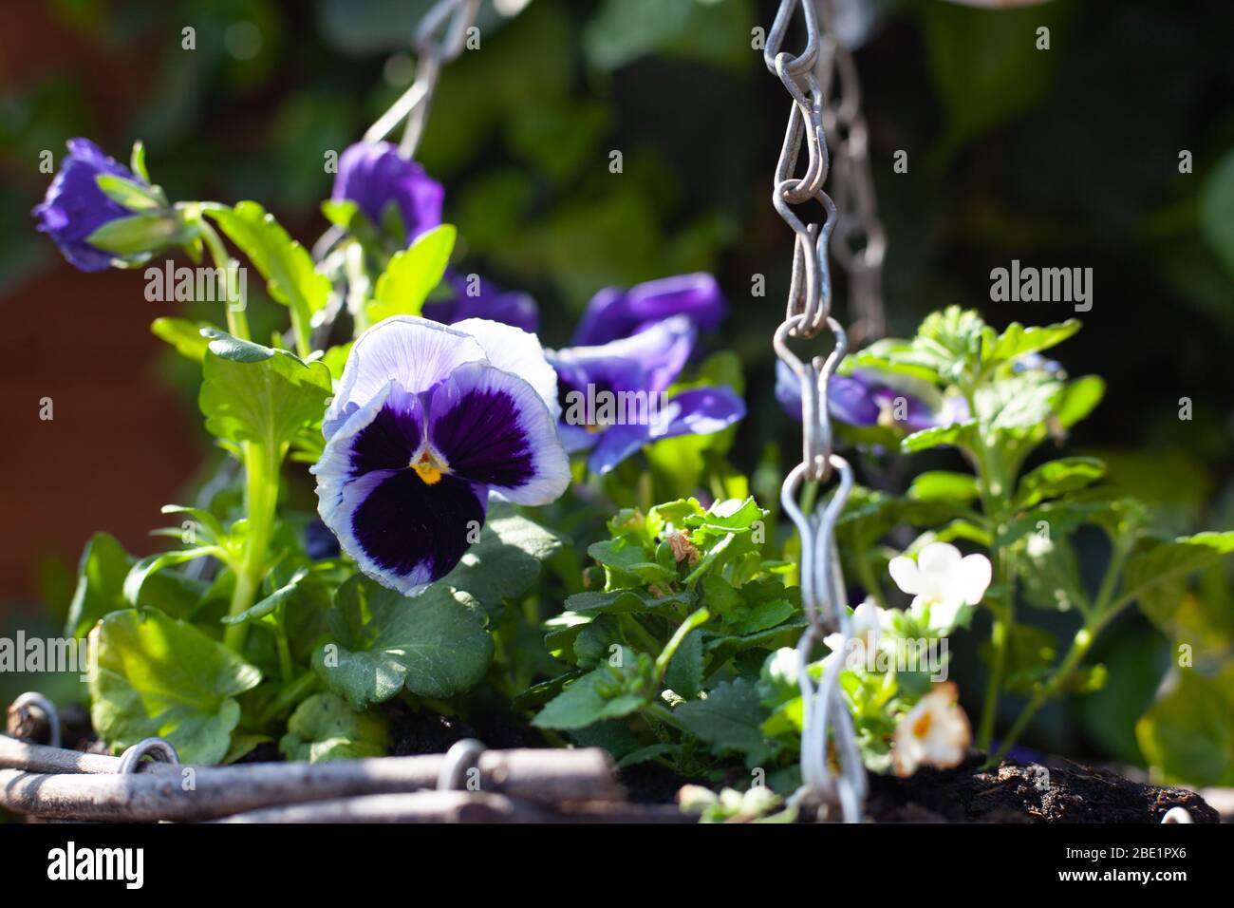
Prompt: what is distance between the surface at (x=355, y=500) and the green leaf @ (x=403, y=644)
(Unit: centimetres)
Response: 3.7 centimetres

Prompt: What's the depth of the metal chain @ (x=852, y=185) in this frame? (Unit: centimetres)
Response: 59.1 centimetres

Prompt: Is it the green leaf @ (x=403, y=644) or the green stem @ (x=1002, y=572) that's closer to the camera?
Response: The green leaf

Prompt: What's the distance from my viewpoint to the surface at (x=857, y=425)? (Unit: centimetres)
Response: 45.2 centimetres

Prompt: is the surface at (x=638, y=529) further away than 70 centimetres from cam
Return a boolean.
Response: False

